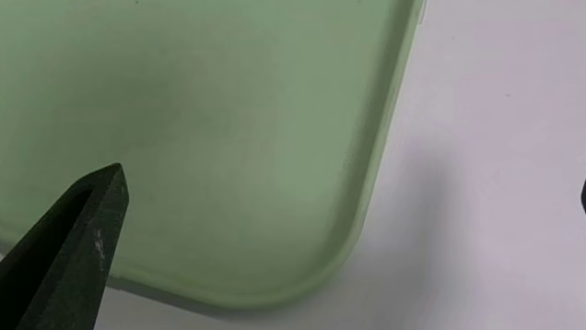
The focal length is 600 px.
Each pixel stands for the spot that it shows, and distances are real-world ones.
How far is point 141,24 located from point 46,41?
0.030 meters

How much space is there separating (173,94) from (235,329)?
0.075 metres

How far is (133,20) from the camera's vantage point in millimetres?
196

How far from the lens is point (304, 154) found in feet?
0.613

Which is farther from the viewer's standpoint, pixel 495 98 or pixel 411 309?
pixel 495 98

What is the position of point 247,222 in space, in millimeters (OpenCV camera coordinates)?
(-14, 17, 179)

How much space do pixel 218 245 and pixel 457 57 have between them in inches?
4.04

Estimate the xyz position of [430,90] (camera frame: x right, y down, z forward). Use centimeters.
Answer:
(4.6, -2.4, 20.1)

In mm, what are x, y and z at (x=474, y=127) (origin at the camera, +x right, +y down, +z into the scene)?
(60, -12, 198)

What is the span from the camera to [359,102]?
0.194 metres

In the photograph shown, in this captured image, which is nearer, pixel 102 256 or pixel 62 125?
pixel 102 256

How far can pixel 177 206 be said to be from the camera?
0.178 metres

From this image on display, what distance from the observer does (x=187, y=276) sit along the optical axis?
0.172m

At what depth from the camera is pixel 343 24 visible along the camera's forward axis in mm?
202

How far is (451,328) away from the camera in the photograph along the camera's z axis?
17.7 cm

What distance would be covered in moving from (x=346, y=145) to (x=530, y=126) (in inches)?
2.50

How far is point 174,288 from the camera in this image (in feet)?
0.538

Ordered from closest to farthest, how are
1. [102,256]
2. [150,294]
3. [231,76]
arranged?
[102,256]
[150,294]
[231,76]

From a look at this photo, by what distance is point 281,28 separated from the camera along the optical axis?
200mm

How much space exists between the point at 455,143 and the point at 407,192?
0.024m

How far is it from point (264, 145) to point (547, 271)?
9.7 cm

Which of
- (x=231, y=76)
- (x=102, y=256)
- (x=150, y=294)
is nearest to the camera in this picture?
(x=102, y=256)

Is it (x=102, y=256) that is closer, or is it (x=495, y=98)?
(x=102, y=256)
